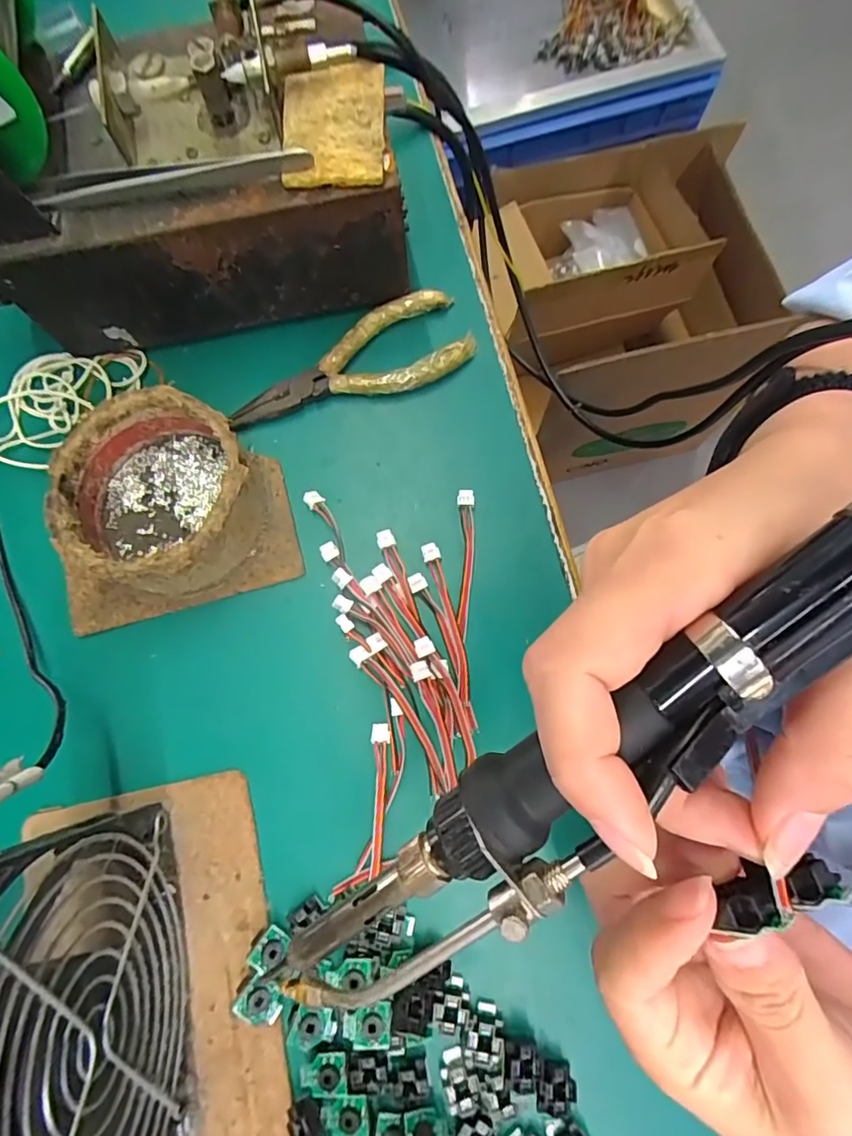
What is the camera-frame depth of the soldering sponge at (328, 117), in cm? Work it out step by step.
Edge pixels: (341, 62), (341, 189)
Actual size across the line of sight ≈ 5.3 cm
Apparent size = 189 − 62 = 127 px
Focal length ≈ 540 px
Distance = focal length × actual size ÷ apparent size = 540 × 5.3 ÷ 127 = 22.5 cm
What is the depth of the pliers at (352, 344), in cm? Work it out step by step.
Edge pixels: (229, 425), (473, 339)
Actual size across the line of sight ≈ 13.2 cm
Apparent size = √((473 − 229)² + (425 − 339)²) = 259 px
Distance = focal length × actual size ÷ apparent size = 540 × 13.2 ÷ 259 = 27.5 cm
